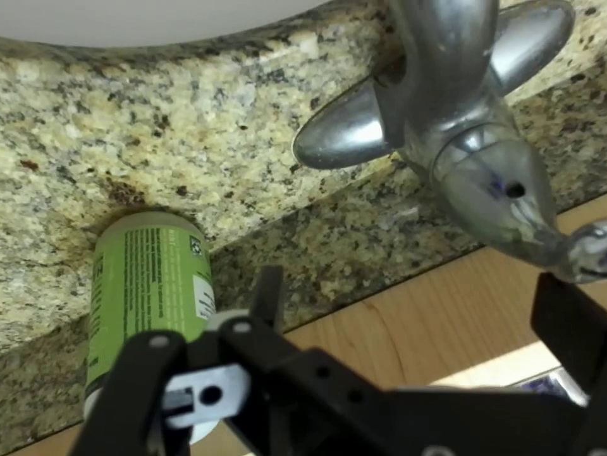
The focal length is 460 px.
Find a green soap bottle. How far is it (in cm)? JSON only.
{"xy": [145, 279], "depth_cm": 23.7}
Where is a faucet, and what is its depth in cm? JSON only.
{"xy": [454, 107], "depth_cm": 18.7}
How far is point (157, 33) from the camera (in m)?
0.212
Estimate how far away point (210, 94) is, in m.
0.224
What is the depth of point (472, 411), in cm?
9.0
